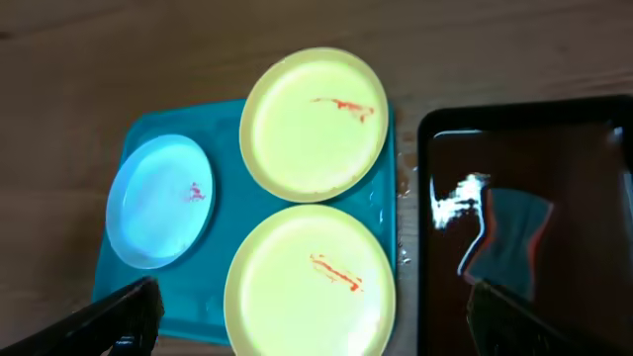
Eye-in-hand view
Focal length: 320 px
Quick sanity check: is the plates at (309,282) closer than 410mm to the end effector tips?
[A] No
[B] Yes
B
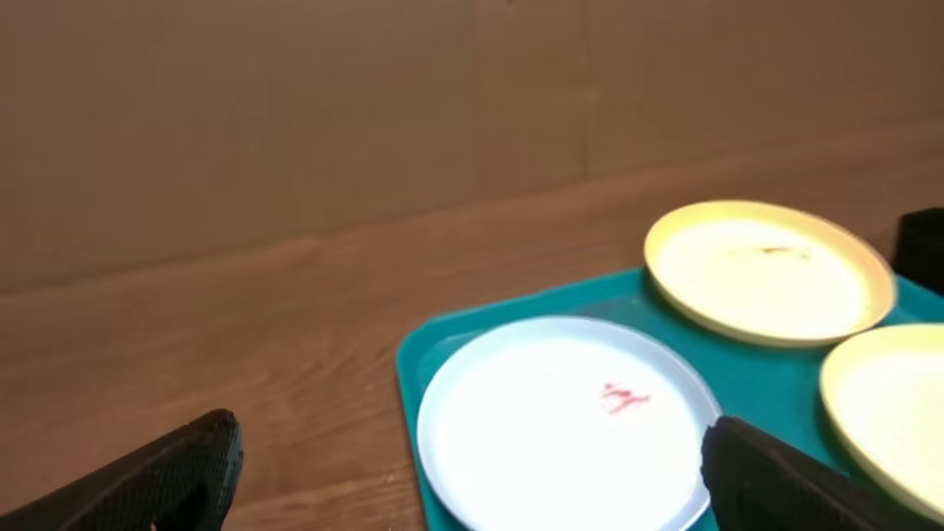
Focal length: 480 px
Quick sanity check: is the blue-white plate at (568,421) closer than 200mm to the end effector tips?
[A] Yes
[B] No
B
